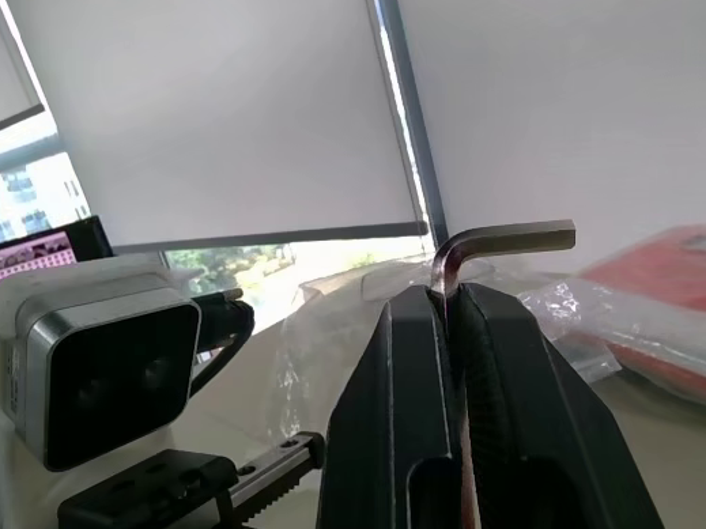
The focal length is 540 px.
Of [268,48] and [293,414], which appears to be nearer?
[293,414]

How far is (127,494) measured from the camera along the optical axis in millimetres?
139

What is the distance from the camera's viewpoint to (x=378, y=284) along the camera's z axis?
0.61m

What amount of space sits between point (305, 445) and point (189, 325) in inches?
2.77

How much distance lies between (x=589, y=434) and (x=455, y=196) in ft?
2.88

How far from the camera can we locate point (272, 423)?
0.46 metres

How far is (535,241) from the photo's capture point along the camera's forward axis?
0.10 metres

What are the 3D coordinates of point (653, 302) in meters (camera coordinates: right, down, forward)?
(0.223, 0.028, 0.389)

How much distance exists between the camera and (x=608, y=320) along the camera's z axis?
376 millimetres

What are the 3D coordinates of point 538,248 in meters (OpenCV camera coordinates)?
(0.035, -0.003, 0.102)

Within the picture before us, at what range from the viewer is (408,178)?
0.94 m

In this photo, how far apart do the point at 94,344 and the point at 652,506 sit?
4.63 inches

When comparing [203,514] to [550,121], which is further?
[550,121]

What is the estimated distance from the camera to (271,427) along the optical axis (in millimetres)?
453

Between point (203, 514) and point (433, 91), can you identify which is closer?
point (203, 514)

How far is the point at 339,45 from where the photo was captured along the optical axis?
907 mm

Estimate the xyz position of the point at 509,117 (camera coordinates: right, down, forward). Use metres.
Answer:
(0.232, -0.217, 0.794)

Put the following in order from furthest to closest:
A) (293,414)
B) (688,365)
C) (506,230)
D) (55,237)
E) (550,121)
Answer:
(55,237)
(550,121)
(293,414)
(688,365)
(506,230)

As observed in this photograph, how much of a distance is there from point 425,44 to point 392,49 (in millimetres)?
53

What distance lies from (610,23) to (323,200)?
588 mm

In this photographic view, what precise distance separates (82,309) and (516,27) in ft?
2.45

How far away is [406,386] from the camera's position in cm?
6.7

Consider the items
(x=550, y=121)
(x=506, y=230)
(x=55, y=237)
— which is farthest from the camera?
(x=55, y=237)
